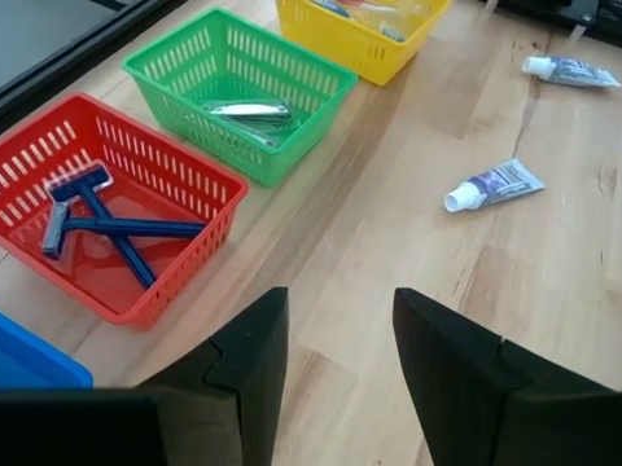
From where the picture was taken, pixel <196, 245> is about 23.6 cm away.
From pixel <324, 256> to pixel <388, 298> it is 5.3 cm.
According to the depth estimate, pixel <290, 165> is 33.7 cm from the camera.
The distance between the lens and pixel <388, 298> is 29.1 cm.
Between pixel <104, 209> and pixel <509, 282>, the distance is 29.3 cm.
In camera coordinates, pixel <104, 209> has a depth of 28.5 cm.
